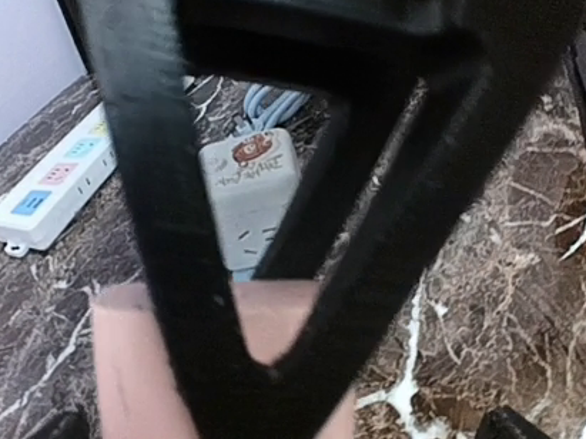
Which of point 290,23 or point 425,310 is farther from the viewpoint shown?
point 425,310

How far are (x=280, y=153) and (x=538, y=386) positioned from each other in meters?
0.183

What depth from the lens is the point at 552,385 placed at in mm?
214

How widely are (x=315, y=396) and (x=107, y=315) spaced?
3.1cm

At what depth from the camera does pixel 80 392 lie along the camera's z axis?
0.273 m

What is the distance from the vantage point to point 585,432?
0.624 feet

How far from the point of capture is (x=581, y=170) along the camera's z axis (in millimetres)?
318

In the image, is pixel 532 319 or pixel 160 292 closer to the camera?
pixel 160 292

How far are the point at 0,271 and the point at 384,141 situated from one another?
403 mm

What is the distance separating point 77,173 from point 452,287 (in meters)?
0.335

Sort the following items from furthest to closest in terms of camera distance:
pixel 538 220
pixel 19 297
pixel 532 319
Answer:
1. pixel 19 297
2. pixel 538 220
3. pixel 532 319

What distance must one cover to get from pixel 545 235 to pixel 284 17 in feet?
0.939

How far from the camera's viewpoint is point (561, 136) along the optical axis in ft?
1.155

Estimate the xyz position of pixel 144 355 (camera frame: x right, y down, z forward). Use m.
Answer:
(-0.020, 0.019, 0.064)

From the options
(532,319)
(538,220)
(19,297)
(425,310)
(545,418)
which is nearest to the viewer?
(545,418)

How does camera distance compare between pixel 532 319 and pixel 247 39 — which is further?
pixel 532 319

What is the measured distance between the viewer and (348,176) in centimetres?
10.0

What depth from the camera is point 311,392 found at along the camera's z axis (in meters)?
0.063

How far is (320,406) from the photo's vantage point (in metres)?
0.063

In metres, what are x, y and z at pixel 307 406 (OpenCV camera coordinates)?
(0.002, 0.025, 0.063)

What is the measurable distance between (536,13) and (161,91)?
0.140 feet

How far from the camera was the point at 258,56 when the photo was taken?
9.1 centimetres

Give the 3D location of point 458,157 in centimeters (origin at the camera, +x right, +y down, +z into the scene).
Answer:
(1.9, -0.7, 5.4)
